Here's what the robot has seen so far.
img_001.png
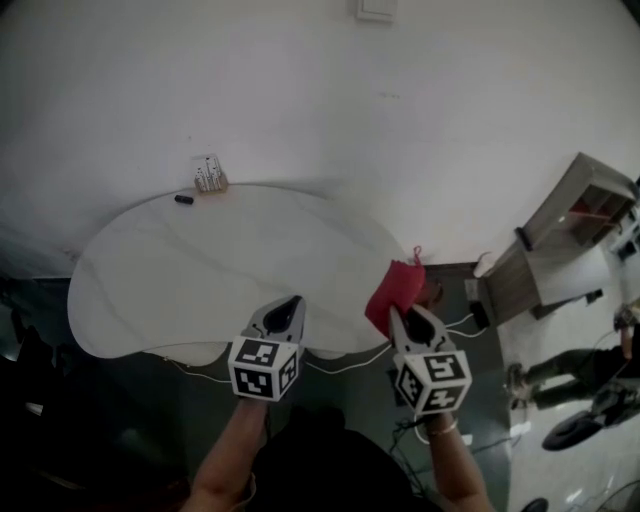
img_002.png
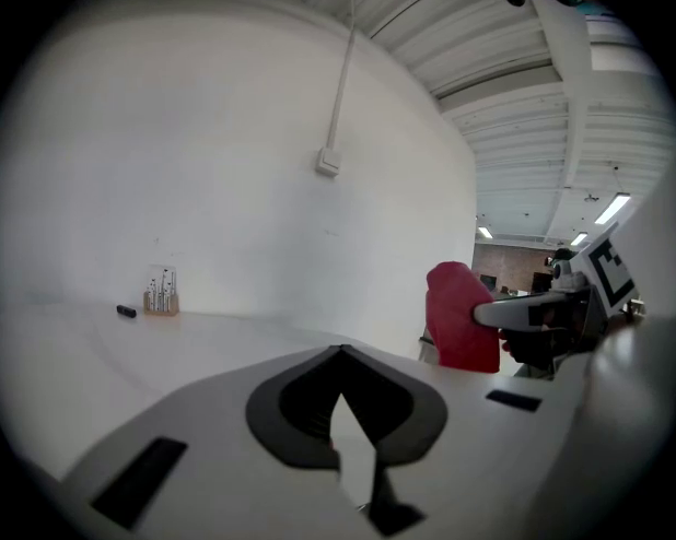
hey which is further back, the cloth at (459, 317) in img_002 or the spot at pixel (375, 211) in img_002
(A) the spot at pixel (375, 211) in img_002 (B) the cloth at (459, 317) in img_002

A

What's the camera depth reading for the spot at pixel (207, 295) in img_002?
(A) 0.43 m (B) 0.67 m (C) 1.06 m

A

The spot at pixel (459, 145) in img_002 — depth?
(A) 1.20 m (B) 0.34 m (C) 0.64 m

A

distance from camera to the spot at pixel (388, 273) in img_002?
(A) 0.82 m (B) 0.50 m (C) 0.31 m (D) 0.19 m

A

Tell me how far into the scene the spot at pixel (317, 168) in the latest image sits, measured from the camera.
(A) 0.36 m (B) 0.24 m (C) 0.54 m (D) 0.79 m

C

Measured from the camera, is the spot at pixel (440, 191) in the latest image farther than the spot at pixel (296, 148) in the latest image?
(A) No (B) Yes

B

